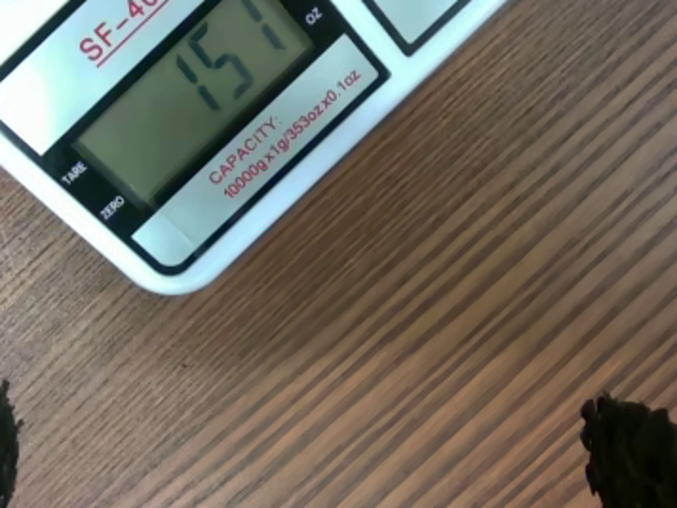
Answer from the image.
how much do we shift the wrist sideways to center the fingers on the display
Left: 2.2 cm
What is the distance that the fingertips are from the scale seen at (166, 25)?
8.3 cm
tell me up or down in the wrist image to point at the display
Up
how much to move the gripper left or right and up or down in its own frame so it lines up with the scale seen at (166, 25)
Left: 3.0 cm, then up: 5.0 cm
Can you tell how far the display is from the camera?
13.0 cm
